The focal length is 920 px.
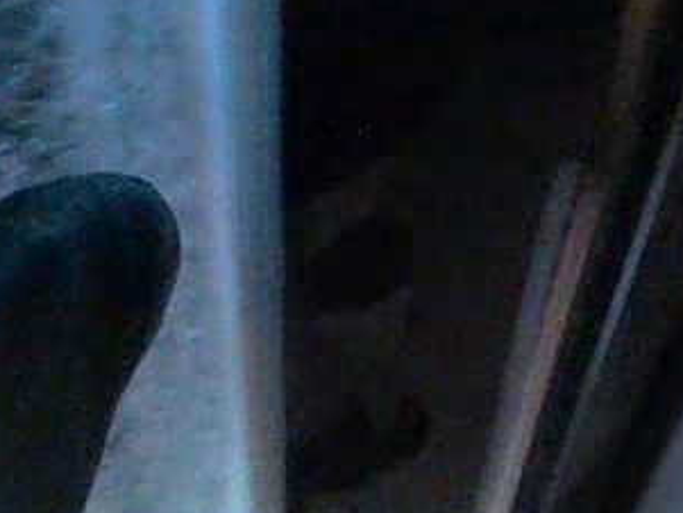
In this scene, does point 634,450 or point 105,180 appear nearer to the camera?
point 105,180

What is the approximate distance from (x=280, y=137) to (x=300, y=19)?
0.014m

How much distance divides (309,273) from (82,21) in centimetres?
3.7

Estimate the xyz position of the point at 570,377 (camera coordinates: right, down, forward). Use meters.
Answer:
(0.030, 0.016, 0.122)

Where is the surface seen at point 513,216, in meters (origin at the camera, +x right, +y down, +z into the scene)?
(0.020, -0.004, 0.104)

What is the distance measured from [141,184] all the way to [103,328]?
0.014 m

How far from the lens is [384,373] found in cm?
12.1

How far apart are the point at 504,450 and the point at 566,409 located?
1.1 centimetres

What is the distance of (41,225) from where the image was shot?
7.5cm

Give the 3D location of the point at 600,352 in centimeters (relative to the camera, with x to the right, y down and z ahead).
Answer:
(3.4, 1.3, 11.8)

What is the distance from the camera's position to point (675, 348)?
0.113m

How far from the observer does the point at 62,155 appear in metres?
0.106

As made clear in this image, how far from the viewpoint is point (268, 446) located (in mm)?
130

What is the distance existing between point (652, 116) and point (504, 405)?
4.7 centimetres

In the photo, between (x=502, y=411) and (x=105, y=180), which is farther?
(x=502, y=411)

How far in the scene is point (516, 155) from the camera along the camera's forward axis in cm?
9.9

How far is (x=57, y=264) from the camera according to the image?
0.244 feet

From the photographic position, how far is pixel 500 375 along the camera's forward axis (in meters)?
0.122

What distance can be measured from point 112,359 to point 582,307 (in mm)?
57

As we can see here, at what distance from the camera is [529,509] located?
14.1 cm
